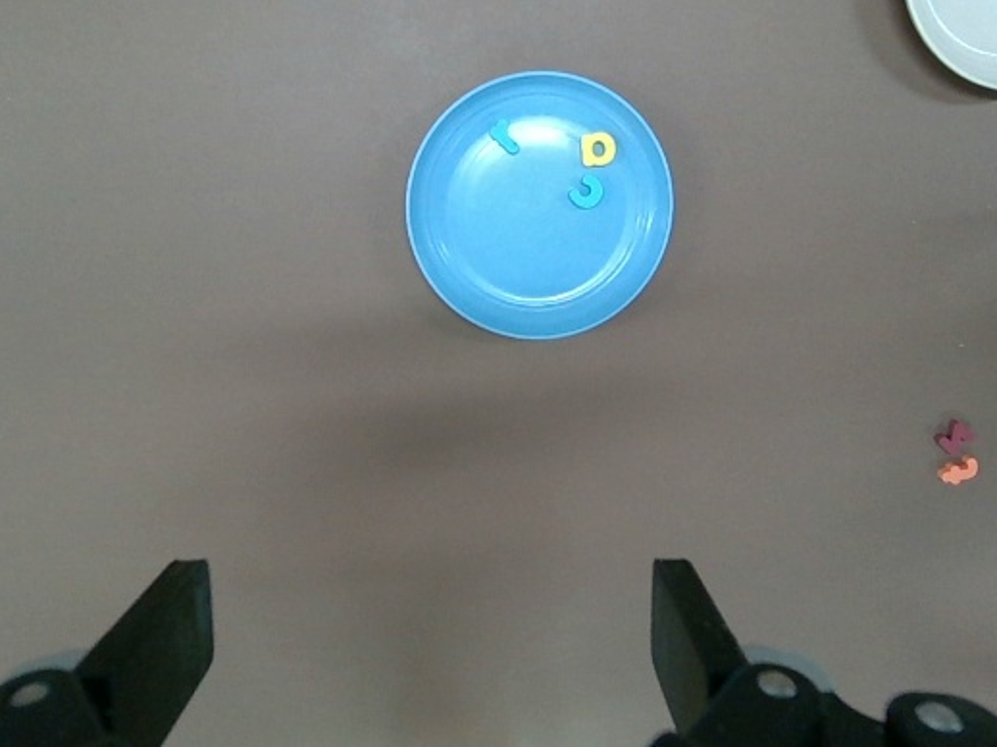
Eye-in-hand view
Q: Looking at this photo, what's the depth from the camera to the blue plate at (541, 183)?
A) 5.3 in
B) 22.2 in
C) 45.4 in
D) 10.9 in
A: B
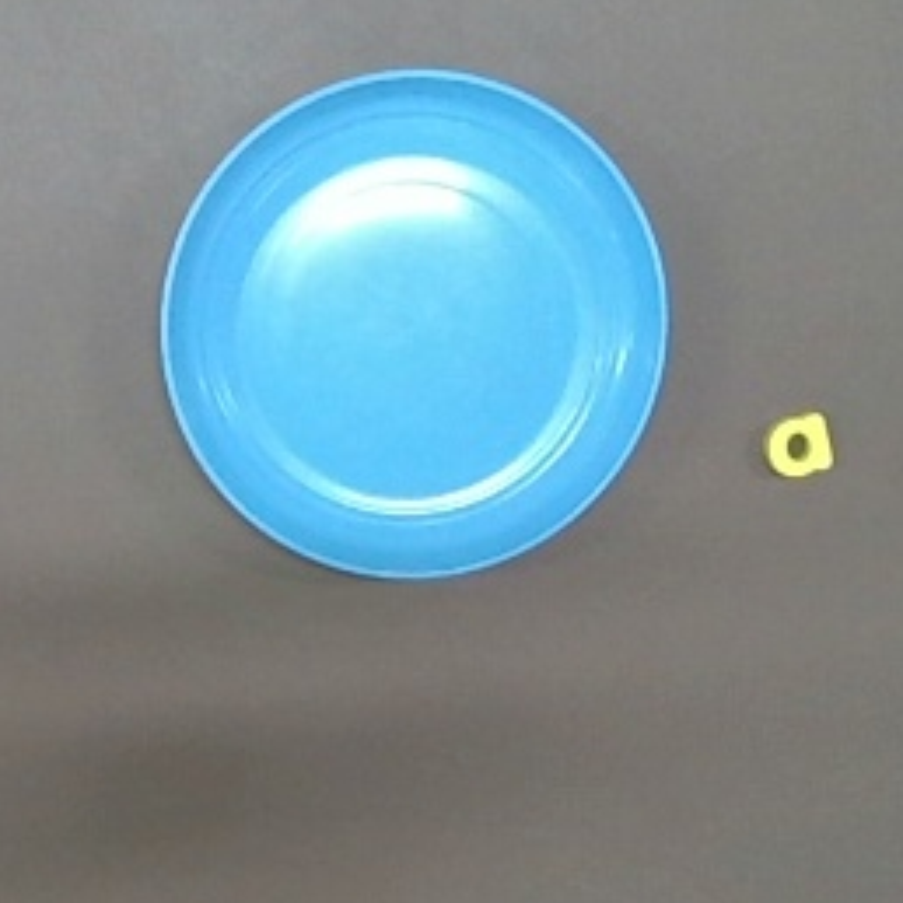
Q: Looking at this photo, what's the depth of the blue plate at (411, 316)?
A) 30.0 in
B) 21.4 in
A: B
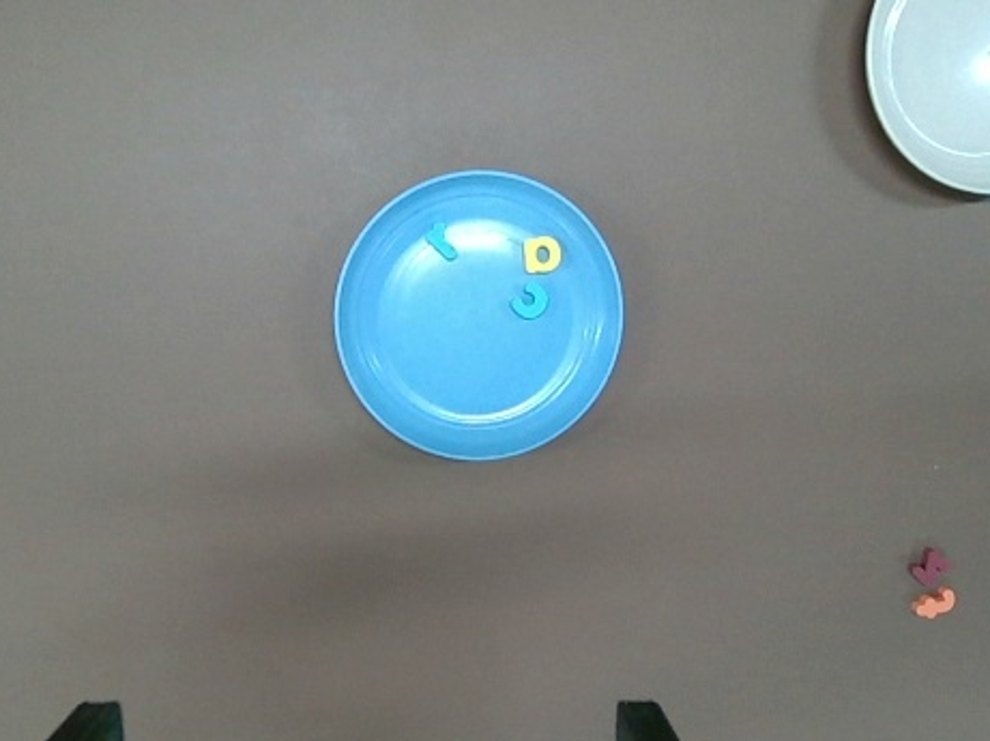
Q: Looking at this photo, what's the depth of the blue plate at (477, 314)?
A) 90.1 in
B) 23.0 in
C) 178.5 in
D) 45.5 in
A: B
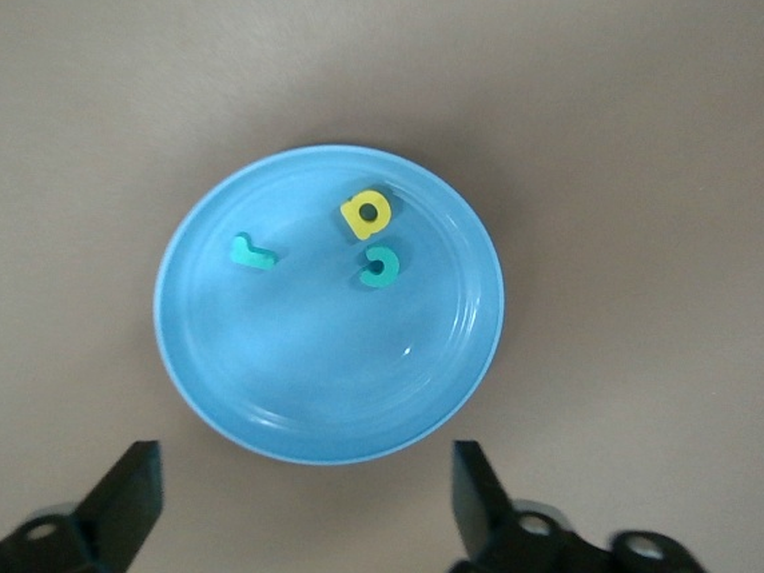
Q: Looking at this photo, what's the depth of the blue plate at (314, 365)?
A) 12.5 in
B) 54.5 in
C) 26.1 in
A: A
